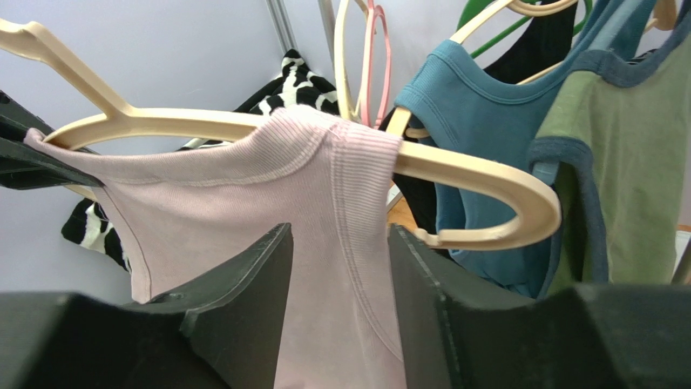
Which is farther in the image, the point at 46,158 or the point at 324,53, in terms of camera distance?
the point at 324,53

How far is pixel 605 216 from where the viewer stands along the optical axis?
293 millimetres

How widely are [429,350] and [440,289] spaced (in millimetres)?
15

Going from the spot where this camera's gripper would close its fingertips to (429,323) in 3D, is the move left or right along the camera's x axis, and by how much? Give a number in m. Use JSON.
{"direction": "right", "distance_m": 0.021}

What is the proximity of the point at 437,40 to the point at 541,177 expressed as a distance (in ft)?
1.773

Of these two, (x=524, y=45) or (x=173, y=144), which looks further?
(x=173, y=144)

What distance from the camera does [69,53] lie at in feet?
0.540

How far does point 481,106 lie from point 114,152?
730mm

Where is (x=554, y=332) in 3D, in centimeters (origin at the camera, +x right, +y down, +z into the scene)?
(2.4, 1.5, 3.8)

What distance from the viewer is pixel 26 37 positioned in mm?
157

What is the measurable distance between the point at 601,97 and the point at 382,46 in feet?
2.015

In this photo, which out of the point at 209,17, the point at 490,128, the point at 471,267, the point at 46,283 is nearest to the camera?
the point at 490,128

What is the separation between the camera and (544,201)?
142 millimetres

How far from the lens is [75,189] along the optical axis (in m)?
0.321

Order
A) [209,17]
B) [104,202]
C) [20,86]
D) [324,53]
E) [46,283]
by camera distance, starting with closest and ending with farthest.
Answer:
1. [104,202]
2. [20,86]
3. [46,283]
4. [209,17]
5. [324,53]

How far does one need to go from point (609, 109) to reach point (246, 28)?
33.13 inches

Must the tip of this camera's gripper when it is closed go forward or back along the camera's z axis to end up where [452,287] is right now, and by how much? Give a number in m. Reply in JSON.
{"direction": "back", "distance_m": 0.069}

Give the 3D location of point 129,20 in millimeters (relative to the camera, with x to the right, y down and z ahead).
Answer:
(-426, -347, 693)

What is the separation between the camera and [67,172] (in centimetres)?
26.1

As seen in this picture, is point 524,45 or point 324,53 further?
point 324,53

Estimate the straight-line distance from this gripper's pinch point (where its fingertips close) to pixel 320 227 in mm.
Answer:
37

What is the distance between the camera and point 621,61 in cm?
23.3

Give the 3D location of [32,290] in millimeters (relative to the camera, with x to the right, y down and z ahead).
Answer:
(-610, 192, 681)

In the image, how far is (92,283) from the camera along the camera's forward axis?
75.5cm

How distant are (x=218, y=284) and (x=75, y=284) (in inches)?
33.79

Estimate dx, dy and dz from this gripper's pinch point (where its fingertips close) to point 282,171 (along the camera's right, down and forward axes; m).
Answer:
(-0.028, -0.028, 0.022)

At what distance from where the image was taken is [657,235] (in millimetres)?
354
